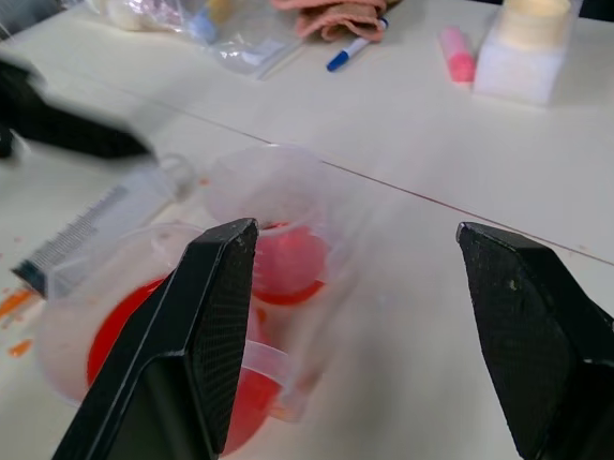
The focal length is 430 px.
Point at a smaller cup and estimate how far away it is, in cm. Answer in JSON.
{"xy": [533, 23], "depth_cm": 38.7}
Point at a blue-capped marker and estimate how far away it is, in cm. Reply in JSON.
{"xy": [347, 53], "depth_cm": 49.4}
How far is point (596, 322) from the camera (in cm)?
6.2
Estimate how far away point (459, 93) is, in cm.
44.0
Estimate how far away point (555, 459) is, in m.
0.066
